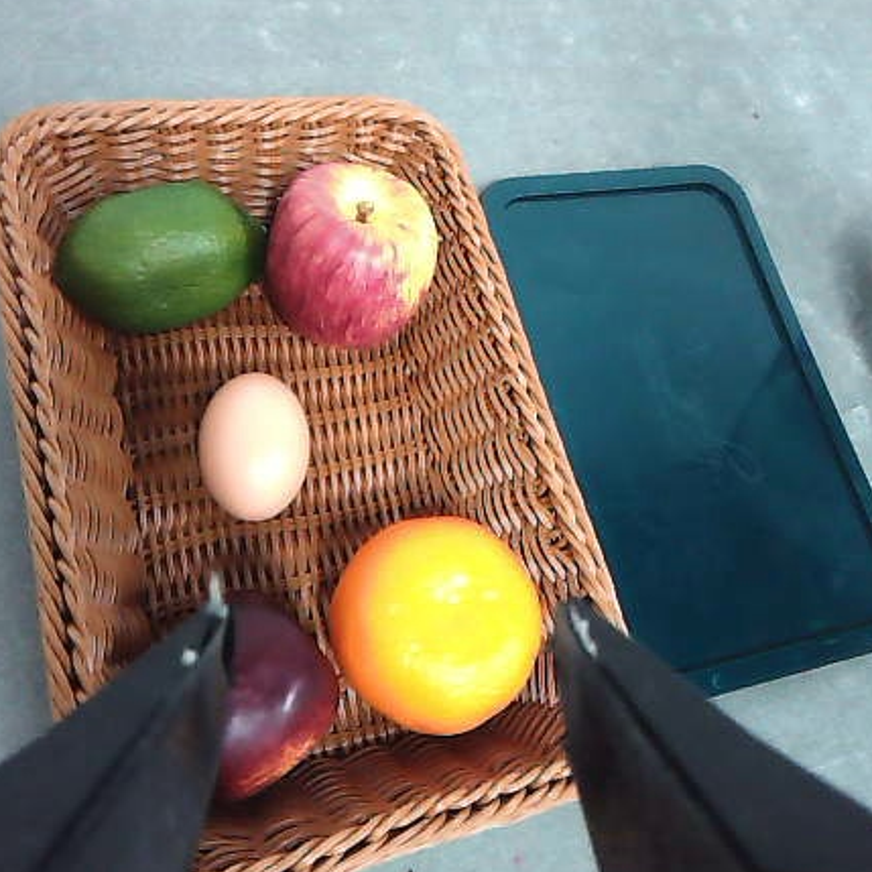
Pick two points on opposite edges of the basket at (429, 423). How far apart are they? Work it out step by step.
True size ≈ 19.7 cm
Edge pixels: (16, 418), (523, 333)
Apparent size = √((523 − 16)² + (418 − 333)²) = 514 px
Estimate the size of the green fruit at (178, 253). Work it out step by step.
True size ≈ 8.5 cm
Edge pixels: (55, 281), (265, 234)
Apparent size = √((265 − 55)² + (281 − 234)²) = 215 px
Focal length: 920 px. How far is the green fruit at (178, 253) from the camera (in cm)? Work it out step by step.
Distance from the camera = focal length × true size / apparent size = 920 × 8.5 / 215 = 36.4 cm
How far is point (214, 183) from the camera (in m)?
0.412
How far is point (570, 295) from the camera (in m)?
0.472
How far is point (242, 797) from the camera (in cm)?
30.4
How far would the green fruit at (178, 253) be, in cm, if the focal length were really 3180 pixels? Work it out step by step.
Distance from the camera = focal length × true size / apparent size = 3180 × 8.5 / 215 = 125.7 cm
